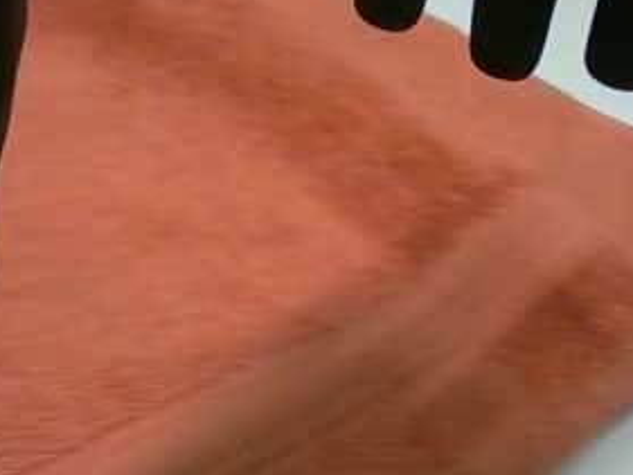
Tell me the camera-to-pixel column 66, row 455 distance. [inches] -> approximately 8 inches
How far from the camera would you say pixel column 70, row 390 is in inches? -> approximately 9 inches
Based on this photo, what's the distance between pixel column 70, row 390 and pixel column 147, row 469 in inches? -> approximately 1 inch
